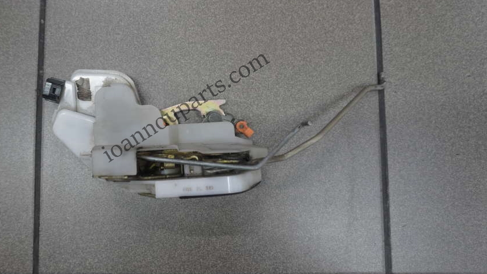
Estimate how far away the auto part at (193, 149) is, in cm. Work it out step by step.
Edge pixels: (42, 86), (355, 103)
Physical size ≈ 28.8 cm
Apparent size = √((355 - 42)² + (103 - 86)²) = 313 px
Focal length ≈ 420 px
Distance = focal length · physical size / apparent size = 420 · 28.8 / 313 = 38.6 cm
